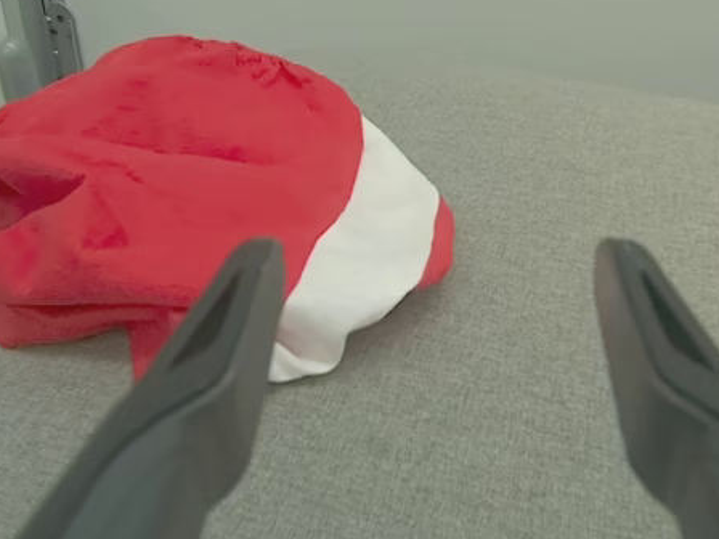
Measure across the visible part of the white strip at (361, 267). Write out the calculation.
Actual size ≈ 3.6 cm
Edges: (313, 247), (411, 289)
Size in pixels = √((411 - 313)² + (289 - 247)²) = 107 px
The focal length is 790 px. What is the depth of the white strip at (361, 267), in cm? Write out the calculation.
Depth = focal length · actual size / size in pixels = 790 · 3.6 / 107 = 26.6 cm
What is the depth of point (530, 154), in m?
0.39
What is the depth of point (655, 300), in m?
0.09
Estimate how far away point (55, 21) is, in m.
0.91
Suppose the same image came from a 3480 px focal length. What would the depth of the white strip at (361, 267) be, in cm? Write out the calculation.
Depth = focal length · actual size / size in pixels = 3480 · 3.6 / 107 = 117.1 cm
